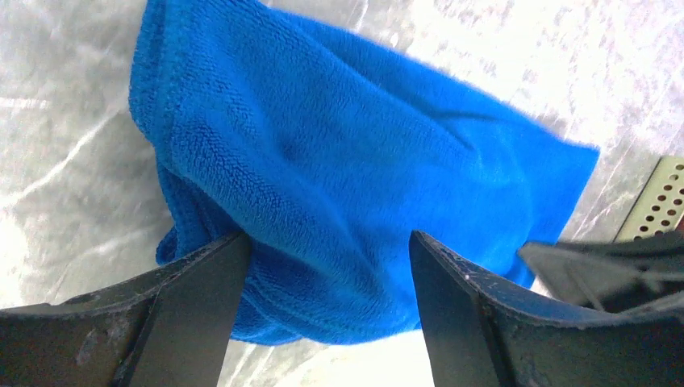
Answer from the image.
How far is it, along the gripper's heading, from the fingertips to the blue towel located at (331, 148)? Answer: 3.1 cm
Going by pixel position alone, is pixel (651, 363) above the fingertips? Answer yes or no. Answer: No
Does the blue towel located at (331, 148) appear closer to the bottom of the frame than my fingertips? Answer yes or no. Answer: No
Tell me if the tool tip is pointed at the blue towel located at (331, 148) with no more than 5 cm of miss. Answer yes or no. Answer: Yes
